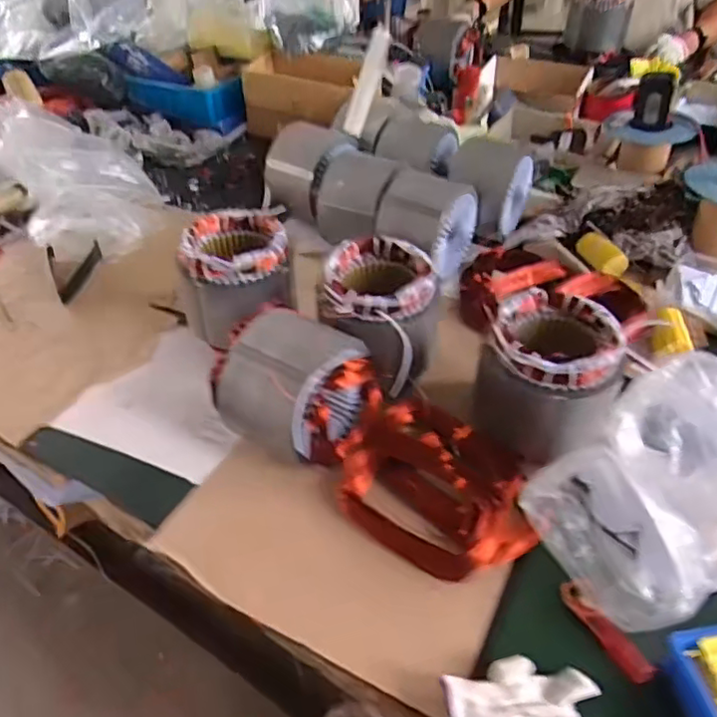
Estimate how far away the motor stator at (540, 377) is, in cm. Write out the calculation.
Edge pixels: (540, 288), (540, 467)
Actual span ≈ 20.8 cm
Apparent span = 467 - 288 = 179 px
Focal length ≈ 630 px
Depth = focal length * actual span / apparent span = 630 * 20.8 / 179 = 73.2 cm
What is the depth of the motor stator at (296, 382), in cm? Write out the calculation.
Edge pixels: (218, 353), (352, 429)
Actual span ≈ 17.8 cm
Apparent span = sqrt((352 - 218)^2 + (429 - 353)^2) = 154 px
Depth = focal length * actual span / apparent span = 630 * 17.8 / 154 = 72.8 cm
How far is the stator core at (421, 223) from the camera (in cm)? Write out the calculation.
Edge pixels: (471, 187), (441, 282)
Actual span ≈ 15.9 cm
Apparent span = sqrt((471 - 441)^2 + (282 - 187)^2) = 100 px
Depth = focal length * actual span / apparent span = 630 * 15.9 / 100 = 100.2 cm
